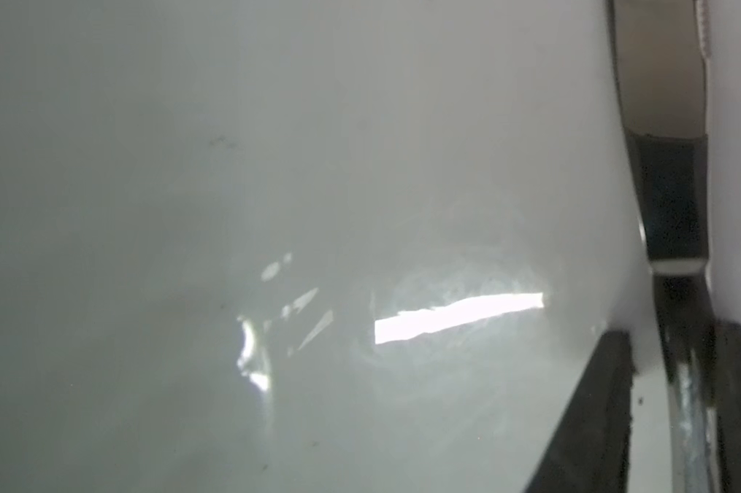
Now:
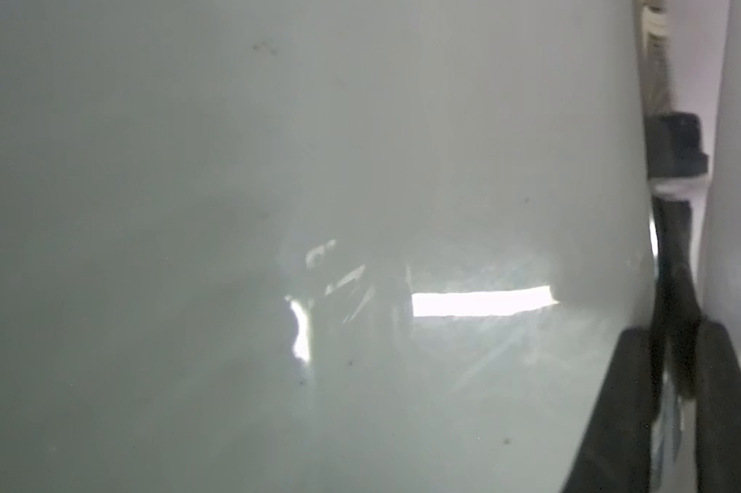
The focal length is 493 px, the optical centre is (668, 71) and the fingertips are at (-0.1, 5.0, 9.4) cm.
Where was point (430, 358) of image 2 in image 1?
[395, 382]
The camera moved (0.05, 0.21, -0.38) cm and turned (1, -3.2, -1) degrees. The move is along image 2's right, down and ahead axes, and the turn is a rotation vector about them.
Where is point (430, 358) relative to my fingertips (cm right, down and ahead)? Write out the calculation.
Match in image 1: (395, 382)
Lens distortion: small
Without the rotation = (395, 382) rotated by (-1, 3.2, 1) degrees = (422, 380)
Disparity in y = 380 − 358 = 22 px
Pixels from centre = 380 − 71 = 309 px
Depth = (focal length × move down − pixels from centre × move ahead) ÷ disparity = (493 × 0.21 − 309 × (-0.38)) ÷ 22 = (103.53 − (-117.42)) ÷ 22 = 220.95 ÷ 22 = 10.0 cm
Right of the camera ≈ -4.8 cm
Down from the camera ≈ 5.5 cm
From the fingertips = (right, down, depth) − fingertips = (-4.8, 5.5, 10.0) − (-0.1, 5.0, 9.4) = (-4.7, 0.5, 0.6) cm
Would closing now pinch that exact spot? maybe
